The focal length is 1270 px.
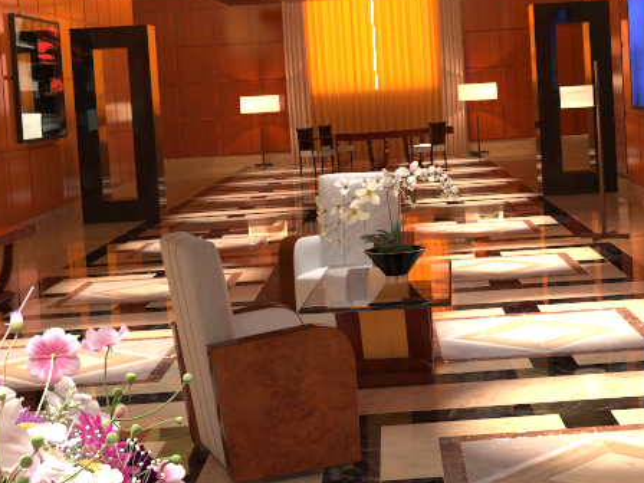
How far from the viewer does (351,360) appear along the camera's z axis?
16.6 ft

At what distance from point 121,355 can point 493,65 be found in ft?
68.3

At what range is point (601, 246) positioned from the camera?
11.2 metres

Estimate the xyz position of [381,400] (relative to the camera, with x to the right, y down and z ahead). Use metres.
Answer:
(0.29, 0.77, 6.26)

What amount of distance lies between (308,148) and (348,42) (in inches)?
196

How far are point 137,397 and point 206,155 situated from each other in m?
21.6

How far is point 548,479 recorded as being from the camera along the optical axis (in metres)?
4.83

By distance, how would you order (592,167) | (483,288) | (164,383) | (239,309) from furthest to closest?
(592,167) → (483,288) → (164,383) → (239,309)

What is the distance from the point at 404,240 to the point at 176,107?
20.4 m

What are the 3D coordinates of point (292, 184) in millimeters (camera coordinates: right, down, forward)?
(-484, -956, 21426)

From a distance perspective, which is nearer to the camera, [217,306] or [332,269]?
[217,306]

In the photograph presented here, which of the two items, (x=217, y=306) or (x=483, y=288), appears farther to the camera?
(x=483, y=288)

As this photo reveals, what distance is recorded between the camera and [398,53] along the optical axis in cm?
2760

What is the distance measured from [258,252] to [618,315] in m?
5.20

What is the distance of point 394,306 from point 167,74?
74.2 feet

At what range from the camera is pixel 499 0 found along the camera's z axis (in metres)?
27.4

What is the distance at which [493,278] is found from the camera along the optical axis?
983 cm

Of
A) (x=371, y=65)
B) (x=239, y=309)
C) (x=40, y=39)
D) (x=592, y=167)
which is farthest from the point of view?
(x=371, y=65)

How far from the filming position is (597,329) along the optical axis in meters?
7.55

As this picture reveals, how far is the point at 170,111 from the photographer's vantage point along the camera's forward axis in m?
28.0

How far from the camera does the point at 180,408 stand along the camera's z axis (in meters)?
6.41

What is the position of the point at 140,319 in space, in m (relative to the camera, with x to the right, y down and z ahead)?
(-1.26, 0.54, 9.10)

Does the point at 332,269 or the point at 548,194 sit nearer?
the point at 332,269
